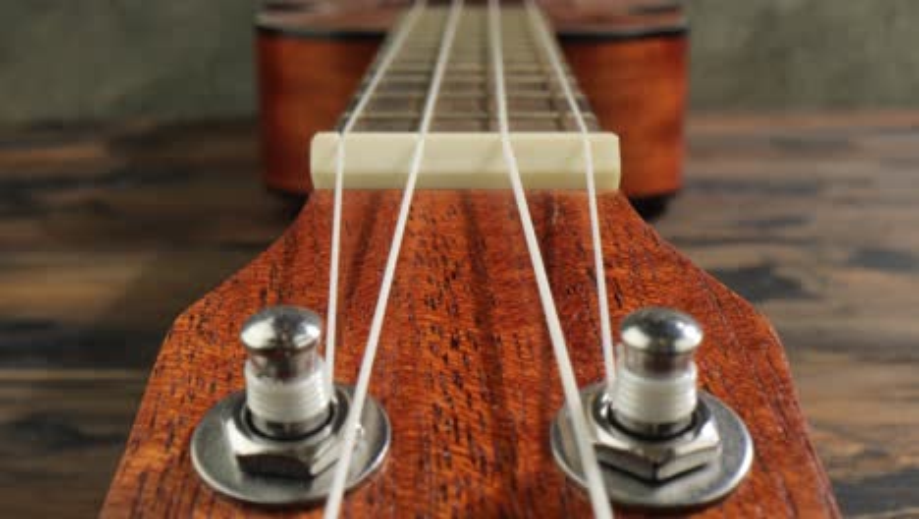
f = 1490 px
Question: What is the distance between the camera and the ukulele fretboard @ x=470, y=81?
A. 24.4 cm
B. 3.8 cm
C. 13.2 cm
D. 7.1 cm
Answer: A

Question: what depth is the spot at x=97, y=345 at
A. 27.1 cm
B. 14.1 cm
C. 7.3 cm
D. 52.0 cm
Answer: A

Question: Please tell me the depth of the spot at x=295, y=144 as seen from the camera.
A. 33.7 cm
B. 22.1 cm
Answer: A

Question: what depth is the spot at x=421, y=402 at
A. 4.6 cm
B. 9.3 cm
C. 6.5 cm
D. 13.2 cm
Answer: D

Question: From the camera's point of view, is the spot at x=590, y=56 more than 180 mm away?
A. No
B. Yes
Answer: B

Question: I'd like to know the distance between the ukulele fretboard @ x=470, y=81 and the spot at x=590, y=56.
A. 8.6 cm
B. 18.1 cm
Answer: A

